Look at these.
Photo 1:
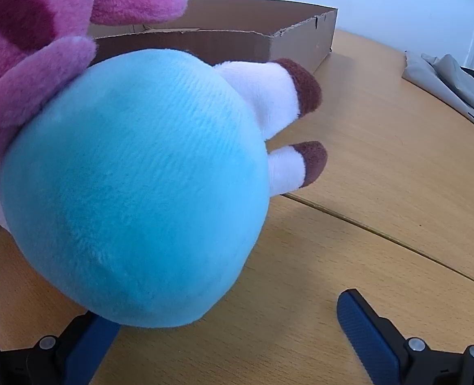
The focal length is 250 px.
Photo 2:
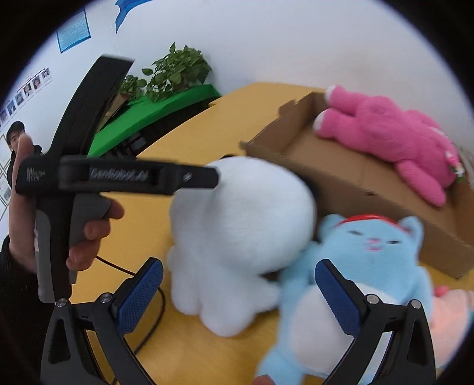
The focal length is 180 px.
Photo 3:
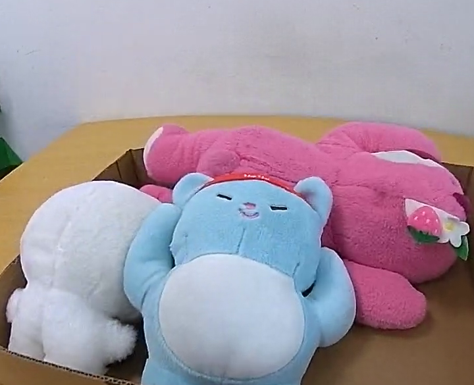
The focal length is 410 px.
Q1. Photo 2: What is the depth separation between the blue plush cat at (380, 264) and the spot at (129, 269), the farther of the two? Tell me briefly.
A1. My estimate is 138 millimeters.

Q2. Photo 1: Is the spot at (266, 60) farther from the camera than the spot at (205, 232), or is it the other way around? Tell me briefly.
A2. Probably the spot at (266, 60).

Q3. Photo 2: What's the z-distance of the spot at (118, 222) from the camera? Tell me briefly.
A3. Close to 320 millimeters.

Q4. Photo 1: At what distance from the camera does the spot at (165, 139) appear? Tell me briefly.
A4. It's 54 millimeters away.

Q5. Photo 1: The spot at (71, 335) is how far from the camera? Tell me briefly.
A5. That's 61 millimeters.

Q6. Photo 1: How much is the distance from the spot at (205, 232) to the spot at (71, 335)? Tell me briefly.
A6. Straight line: 62 millimeters.

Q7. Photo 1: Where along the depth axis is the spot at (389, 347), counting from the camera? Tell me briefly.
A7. Depth: 58 millimeters.

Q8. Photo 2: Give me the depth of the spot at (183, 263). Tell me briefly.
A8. Close to 174 millimeters.

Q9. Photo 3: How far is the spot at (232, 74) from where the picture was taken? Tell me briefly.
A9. The spot at (232, 74) sits about 908 millimeters away.

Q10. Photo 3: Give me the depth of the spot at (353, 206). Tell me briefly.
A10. I'd estimate 350 millimeters.

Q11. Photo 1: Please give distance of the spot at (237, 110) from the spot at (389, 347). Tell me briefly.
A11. roughly 88 millimeters

